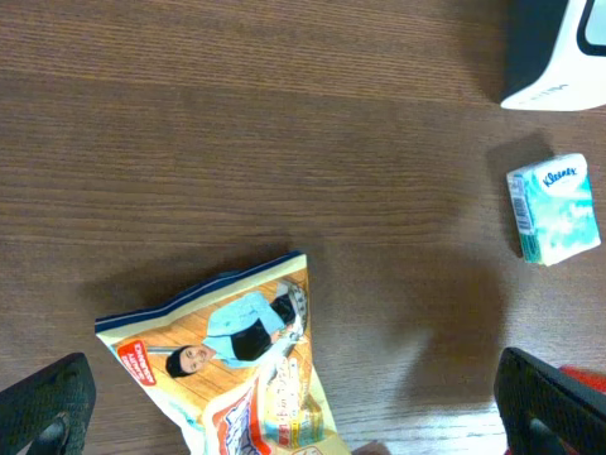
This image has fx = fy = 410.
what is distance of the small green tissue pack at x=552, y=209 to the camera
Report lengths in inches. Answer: 12.1
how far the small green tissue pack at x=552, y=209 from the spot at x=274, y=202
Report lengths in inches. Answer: 8.1
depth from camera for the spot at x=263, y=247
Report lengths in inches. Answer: 11.4
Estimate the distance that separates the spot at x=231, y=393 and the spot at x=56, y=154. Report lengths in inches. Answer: 7.2
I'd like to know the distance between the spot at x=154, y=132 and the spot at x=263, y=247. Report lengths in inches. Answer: 4.1
